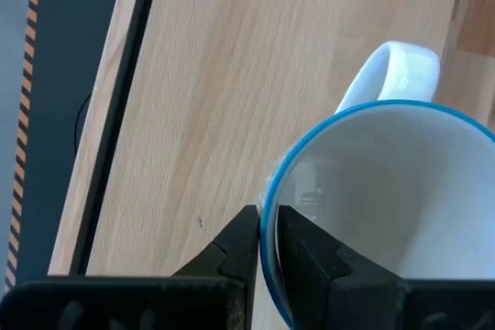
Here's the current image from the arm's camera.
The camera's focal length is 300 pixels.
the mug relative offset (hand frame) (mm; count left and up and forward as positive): (-68, -1, +2)
